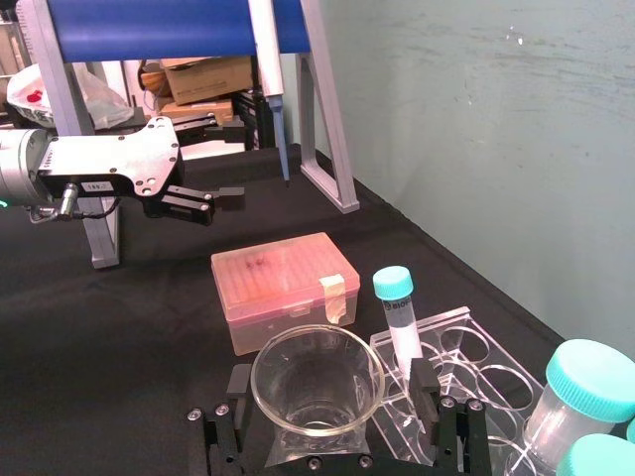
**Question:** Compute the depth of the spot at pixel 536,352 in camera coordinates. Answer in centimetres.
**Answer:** about 32.0 centimetres

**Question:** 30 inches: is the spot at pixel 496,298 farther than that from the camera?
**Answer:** no

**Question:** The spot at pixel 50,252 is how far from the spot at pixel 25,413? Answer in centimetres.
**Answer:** about 22.8 centimetres

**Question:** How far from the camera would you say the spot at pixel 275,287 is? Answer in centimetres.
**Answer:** about 32.2 centimetres

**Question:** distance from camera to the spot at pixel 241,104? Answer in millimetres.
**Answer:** about 1529 millimetres

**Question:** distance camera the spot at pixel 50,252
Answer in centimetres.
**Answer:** about 45.2 centimetres

